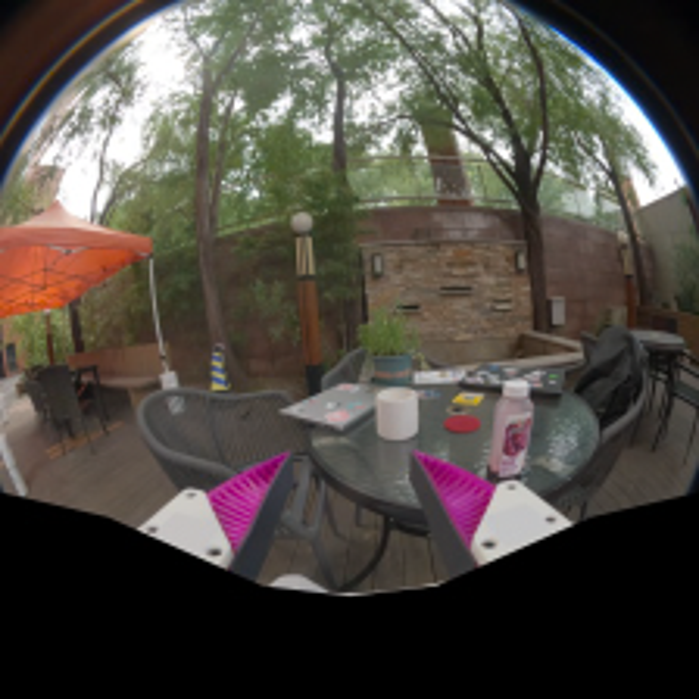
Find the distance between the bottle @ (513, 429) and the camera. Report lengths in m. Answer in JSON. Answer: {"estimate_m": 0.4}
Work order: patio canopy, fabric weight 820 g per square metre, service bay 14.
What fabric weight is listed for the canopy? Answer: The listed fabric weight is 820 g per square metre.
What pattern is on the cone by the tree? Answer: Blue and yellow stripes
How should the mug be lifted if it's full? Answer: Slowly, keeping it upright
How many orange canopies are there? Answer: One
